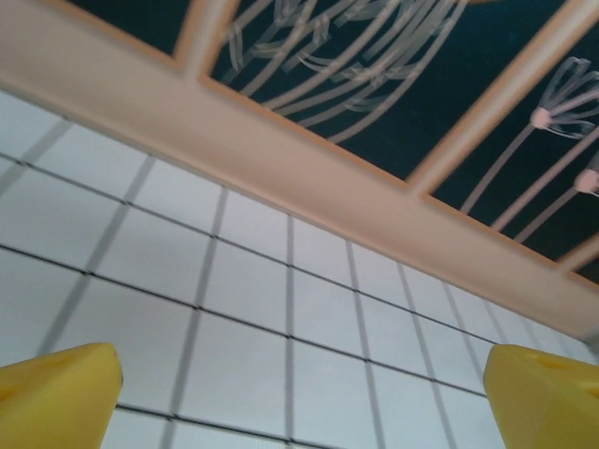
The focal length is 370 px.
From where this photo was taken, how far away is the point at (393,367)?
430 mm
Compute the depth difference, the point at (498,193) minus the point at (341,88).
101 mm
Quick one: depth of the point at (364,199)?
560 mm
Please tell me whether the point at (112,113) or the point at (530,378) is farther from the camera.
the point at (112,113)
I'd like the distance from the camera to the point at (345,273).
507 mm
The point at (498,193) is how far from the point at (112,113)?
554 mm
Not the pixel distance, the real one: how far is the point at (341,88) from the point at (530,378)?
427 mm
